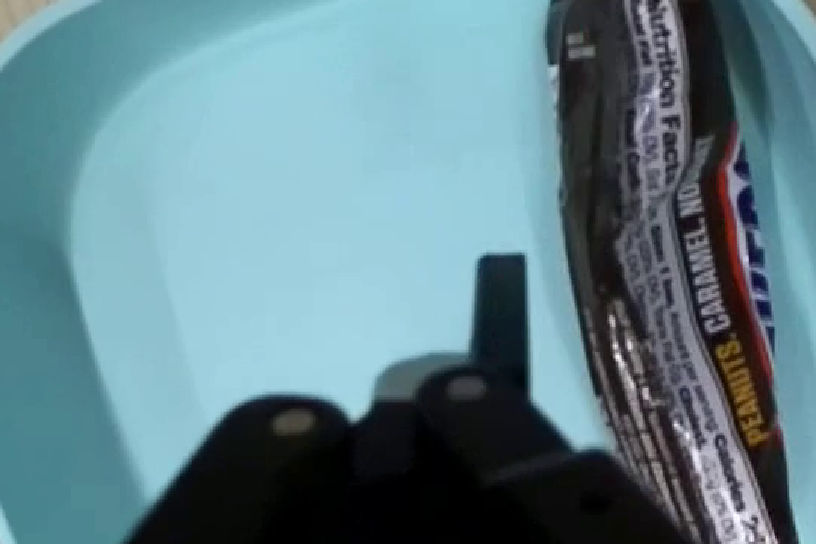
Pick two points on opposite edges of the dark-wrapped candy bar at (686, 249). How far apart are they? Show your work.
Real span ≈ 3.2 cm
Opposite edges: (570, 265), (754, 241)
Span in pixels = √((754 − 570)² + (265 − 241)²) = 186 px
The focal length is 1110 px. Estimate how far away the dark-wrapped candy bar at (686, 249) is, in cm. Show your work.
Depth = focal length × real span ÷ span in pixels = 1110 × 3.2 ÷ 186 = 19.1 cm
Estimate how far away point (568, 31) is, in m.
0.196
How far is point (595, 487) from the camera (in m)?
0.100
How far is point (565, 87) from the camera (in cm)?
19.5
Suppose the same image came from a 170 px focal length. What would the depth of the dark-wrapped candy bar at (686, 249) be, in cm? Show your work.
Depth = focal length × real span ÷ span in pixels = 170 × 3.2 ÷ 186 = 2.9 cm
